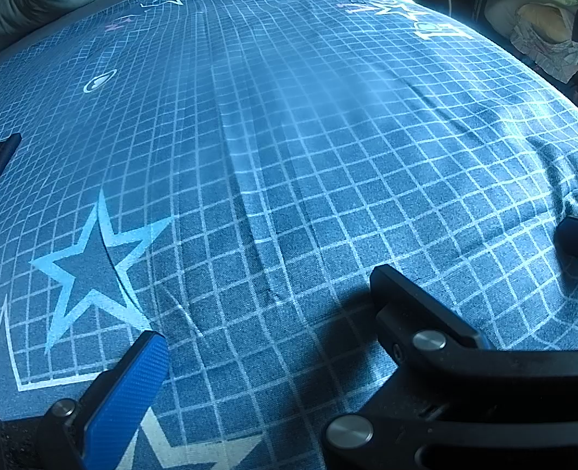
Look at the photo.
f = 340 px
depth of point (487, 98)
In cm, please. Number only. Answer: 21.2
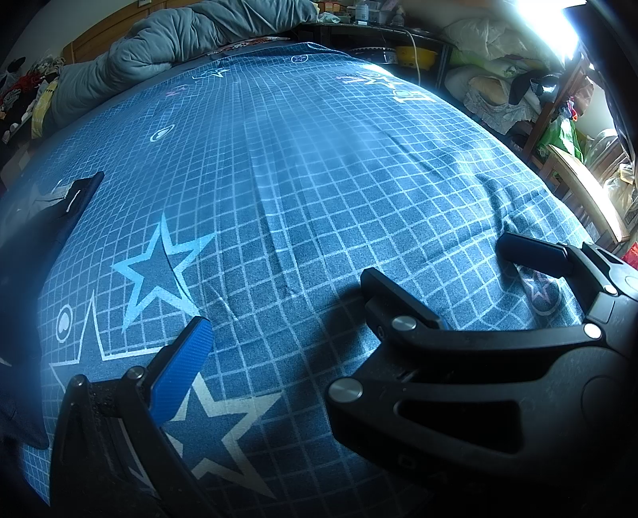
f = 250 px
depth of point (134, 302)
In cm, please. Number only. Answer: 12.4
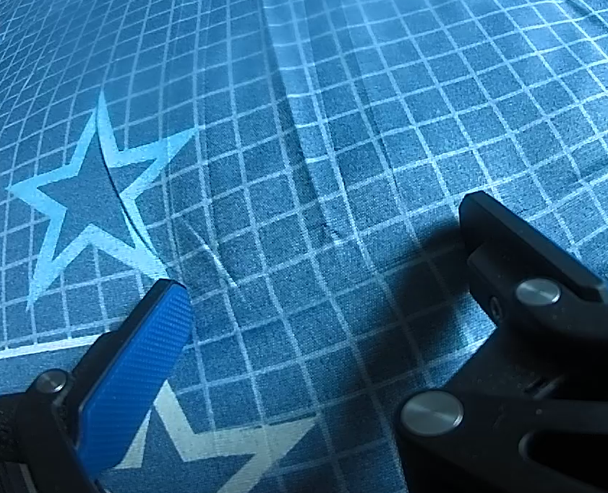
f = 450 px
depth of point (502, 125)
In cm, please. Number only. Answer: 13.8
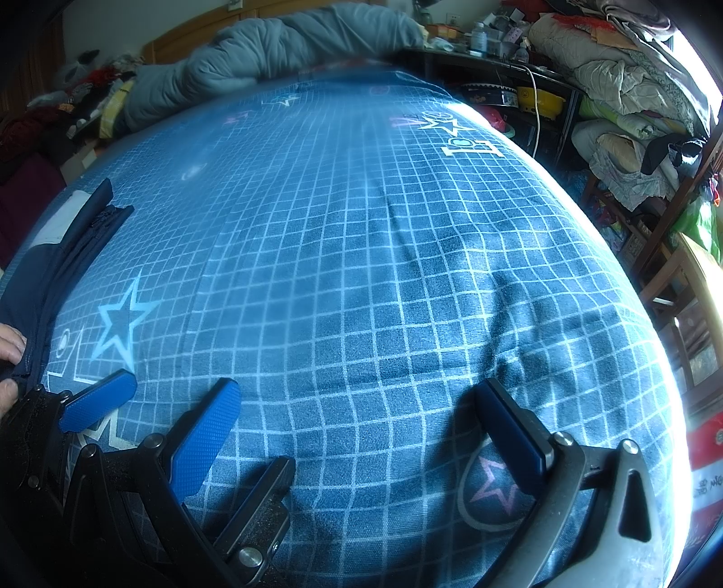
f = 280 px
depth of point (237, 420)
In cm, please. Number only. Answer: 11.5
